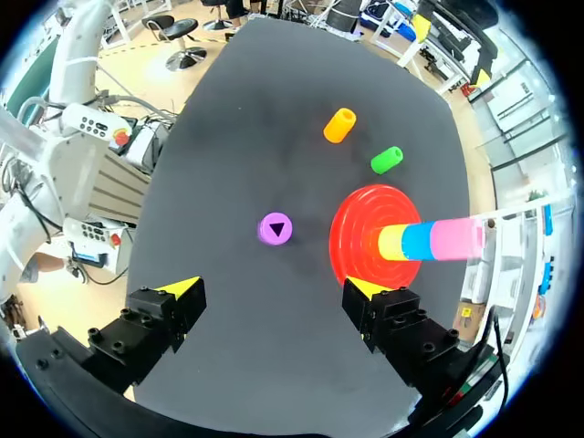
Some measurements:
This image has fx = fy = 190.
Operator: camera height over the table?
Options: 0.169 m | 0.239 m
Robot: 0.239 m
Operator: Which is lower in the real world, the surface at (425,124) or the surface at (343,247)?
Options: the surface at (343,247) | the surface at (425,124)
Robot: the surface at (425,124)
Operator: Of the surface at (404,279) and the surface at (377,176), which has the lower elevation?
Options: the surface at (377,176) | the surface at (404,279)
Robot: the surface at (377,176)
